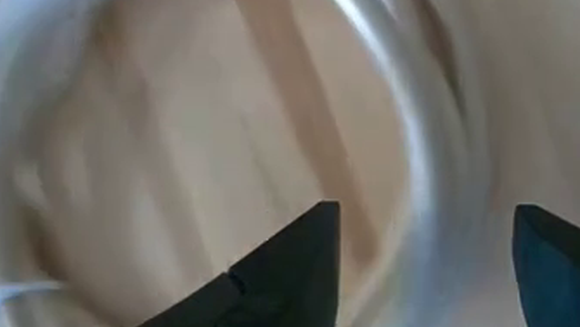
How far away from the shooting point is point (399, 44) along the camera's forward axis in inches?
4.43

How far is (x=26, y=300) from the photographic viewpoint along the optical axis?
16.6 centimetres

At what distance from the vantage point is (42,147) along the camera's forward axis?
167 mm

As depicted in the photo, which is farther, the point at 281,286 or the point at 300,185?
the point at 300,185

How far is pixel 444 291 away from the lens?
4.63 inches

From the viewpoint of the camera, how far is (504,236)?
115 mm

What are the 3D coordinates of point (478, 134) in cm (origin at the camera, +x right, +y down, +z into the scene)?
(4.0, -0.6, 11.5)

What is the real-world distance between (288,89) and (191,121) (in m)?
0.028

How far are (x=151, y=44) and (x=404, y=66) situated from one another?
0.070 meters

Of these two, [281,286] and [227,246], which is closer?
[281,286]

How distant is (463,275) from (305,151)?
46mm

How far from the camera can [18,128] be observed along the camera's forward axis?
0.164 metres

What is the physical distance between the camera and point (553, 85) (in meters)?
0.108

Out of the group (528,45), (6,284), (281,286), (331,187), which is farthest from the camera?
(6,284)

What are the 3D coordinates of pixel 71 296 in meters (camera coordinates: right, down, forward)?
(-0.059, 0.036, 0.166)

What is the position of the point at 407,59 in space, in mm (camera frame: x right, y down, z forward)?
(24, -21, 112)

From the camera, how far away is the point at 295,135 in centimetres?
13.4

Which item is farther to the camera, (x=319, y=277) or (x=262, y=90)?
(x=262, y=90)

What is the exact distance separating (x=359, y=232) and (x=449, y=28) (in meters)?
0.050

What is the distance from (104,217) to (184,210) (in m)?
0.025

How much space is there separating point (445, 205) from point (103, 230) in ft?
0.310

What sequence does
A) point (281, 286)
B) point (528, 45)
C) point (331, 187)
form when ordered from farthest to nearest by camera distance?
point (331, 187), point (528, 45), point (281, 286)

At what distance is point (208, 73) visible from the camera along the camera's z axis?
14.3 centimetres
